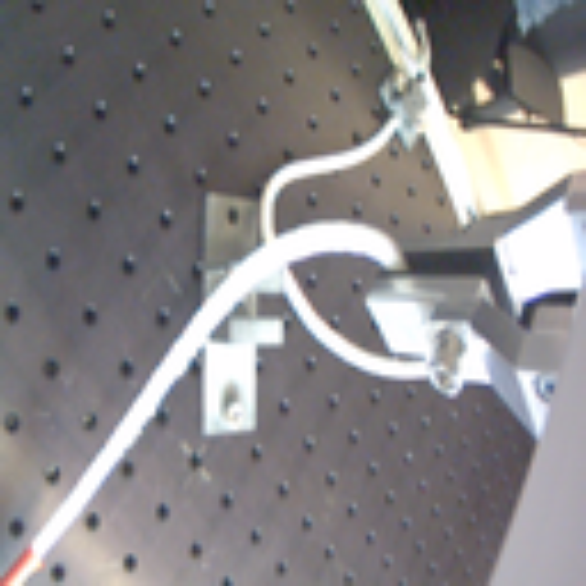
camera-to-surface at (84, 276) distance - 20 centimeters
farthest of the surface at (400, 437) and the surface at (144, 460) - the surface at (400, 437)
far object the surface at (354, 167) vs the surface at (25, 38) - the surface at (354, 167)
the surface at (57, 492) range from camera - 19 centimeters
camera range to the surface at (157, 446) - 21 centimeters
the surface at (144, 460) to the surface at (25, 38) dist - 15 centimeters
